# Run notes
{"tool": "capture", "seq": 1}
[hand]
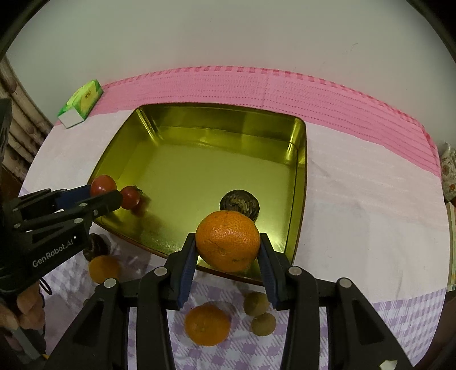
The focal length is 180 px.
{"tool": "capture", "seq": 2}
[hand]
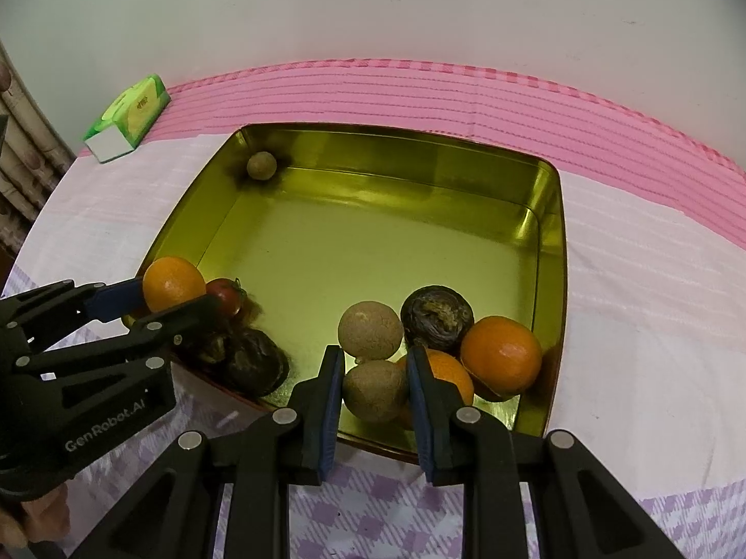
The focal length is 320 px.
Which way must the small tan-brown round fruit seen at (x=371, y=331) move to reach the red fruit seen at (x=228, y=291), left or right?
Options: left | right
left
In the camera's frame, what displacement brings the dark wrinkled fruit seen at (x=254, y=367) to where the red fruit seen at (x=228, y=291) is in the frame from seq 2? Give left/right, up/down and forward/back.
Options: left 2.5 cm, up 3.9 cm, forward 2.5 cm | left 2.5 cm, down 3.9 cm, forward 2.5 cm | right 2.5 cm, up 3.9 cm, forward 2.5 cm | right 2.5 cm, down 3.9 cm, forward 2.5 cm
left 2.5 cm, up 3.9 cm, forward 2.5 cm
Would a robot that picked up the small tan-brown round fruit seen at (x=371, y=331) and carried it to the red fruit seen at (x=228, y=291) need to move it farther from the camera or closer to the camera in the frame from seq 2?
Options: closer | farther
farther
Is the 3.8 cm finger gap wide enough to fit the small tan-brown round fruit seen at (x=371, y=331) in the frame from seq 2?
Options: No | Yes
Yes
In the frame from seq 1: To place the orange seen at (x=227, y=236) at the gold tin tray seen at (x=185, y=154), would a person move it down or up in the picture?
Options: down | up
up
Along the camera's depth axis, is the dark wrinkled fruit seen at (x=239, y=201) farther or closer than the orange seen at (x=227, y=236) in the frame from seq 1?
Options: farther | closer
farther
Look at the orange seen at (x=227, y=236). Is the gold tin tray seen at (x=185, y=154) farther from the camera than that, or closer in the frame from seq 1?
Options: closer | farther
farther
